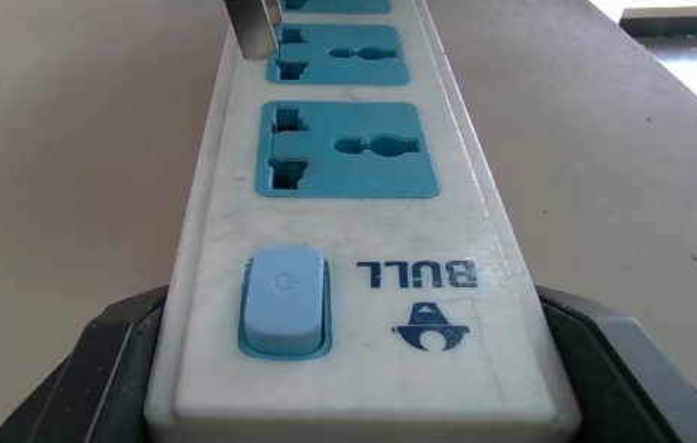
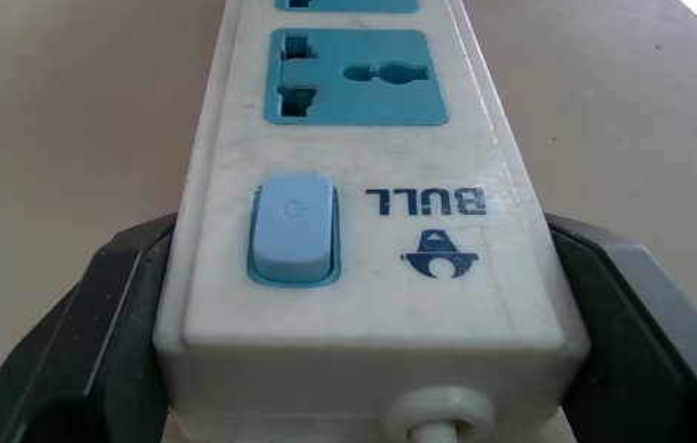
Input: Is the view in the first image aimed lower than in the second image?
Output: no
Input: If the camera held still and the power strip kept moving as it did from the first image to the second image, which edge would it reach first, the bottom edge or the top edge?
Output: the top edge
